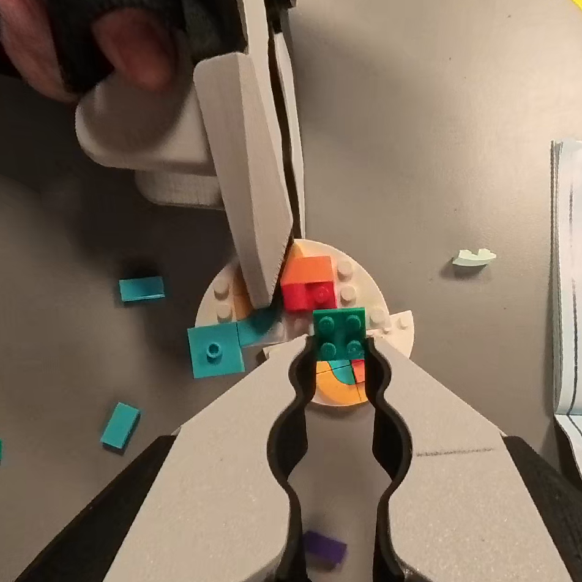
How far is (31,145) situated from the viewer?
222mm

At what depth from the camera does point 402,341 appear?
7.97 inches

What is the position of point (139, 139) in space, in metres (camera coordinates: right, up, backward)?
(-0.042, 0.040, -0.158)

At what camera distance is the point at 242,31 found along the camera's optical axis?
137 millimetres

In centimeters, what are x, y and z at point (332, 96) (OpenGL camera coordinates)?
(2.0, 8.0, -23.5)

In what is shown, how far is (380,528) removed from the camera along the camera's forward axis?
70mm

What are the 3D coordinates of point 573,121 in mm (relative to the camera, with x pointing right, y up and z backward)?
(134, 76, -239)

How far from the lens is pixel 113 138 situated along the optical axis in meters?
0.16

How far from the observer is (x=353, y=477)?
7.40 inches

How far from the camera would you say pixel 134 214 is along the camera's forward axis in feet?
0.71

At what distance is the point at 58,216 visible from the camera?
0.702 ft

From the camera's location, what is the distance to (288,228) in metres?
0.15
